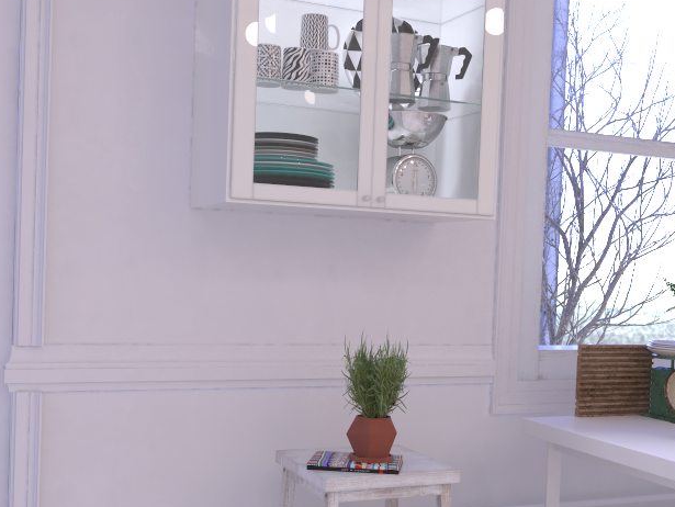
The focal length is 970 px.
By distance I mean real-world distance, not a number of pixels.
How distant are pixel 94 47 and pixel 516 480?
198 cm

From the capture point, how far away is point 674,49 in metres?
3.81

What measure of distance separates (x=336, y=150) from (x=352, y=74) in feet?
0.71

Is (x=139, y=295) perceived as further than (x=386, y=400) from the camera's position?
Yes

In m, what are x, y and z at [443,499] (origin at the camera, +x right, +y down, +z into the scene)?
(0.29, 0.67, 2.62)

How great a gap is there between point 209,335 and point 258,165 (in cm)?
62

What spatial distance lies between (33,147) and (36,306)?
0.44 meters

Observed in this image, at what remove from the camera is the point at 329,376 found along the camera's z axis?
10.1ft

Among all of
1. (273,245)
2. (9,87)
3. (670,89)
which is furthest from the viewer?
(670,89)

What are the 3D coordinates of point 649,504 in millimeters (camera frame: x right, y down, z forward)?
(1183, 951, 3597)

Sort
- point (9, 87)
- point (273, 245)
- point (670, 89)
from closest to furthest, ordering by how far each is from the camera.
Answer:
point (9, 87) → point (273, 245) → point (670, 89)

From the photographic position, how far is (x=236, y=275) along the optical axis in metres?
2.99

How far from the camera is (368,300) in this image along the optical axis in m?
3.15

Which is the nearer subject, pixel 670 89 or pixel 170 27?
pixel 170 27

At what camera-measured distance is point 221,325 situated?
2.97 metres

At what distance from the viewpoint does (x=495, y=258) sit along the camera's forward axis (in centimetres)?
333

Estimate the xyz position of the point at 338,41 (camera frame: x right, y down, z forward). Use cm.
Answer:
(0, -58, 268)

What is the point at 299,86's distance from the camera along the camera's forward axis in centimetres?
264

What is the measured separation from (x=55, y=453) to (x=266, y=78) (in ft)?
3.97

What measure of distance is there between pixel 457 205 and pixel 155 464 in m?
1.17

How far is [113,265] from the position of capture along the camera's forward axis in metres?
2.85

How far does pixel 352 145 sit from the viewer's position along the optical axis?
2.70 meters

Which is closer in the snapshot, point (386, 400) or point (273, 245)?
point (386, 400)
